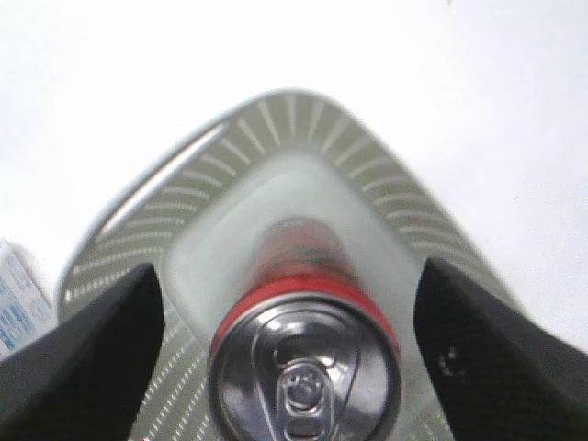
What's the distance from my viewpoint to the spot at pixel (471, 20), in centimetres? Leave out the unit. 24.3
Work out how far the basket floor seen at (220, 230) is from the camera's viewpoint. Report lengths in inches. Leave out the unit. 10.3
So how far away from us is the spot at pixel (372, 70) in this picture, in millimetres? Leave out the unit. 248
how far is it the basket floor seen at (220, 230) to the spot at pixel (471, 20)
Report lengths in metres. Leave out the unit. 0.179
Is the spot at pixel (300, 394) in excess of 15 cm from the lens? No
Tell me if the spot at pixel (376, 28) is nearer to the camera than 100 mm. No
